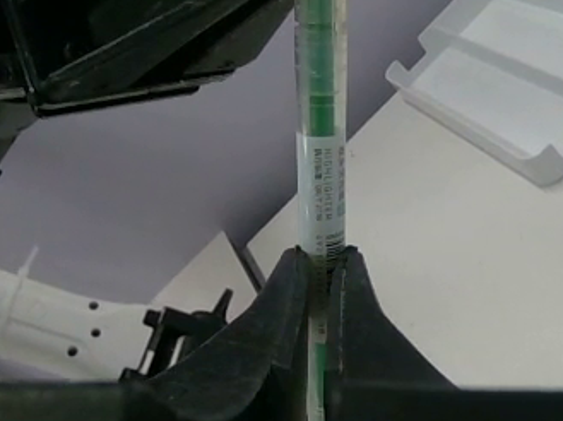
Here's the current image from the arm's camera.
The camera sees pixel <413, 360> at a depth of 86 mm.
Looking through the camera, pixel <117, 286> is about 810 mm away.
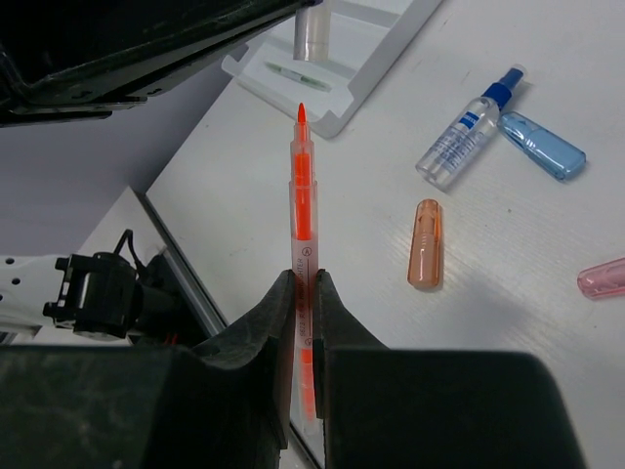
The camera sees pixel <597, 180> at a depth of 302 mm.
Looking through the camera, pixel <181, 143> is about 691 mm away.
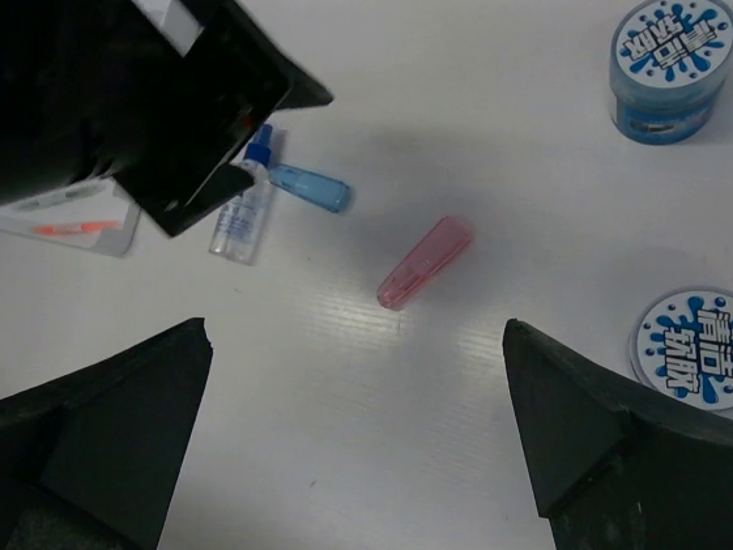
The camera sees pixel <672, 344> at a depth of 252 mm.
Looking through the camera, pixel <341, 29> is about 475 mm away.
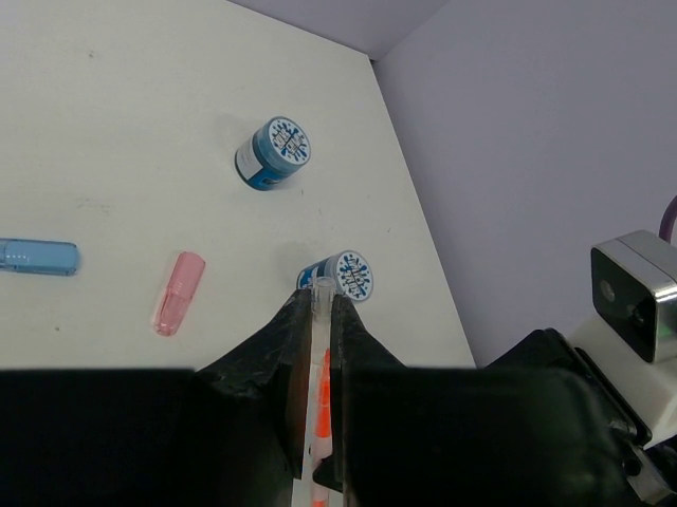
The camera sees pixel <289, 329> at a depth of 105 mm.
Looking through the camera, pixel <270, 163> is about 468 mm away.
